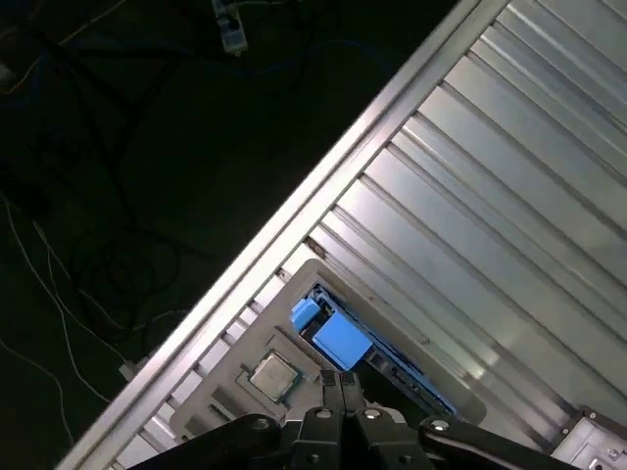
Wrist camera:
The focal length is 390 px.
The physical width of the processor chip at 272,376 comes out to 0.034 metres.
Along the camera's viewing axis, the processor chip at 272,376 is 0.342 metres out.
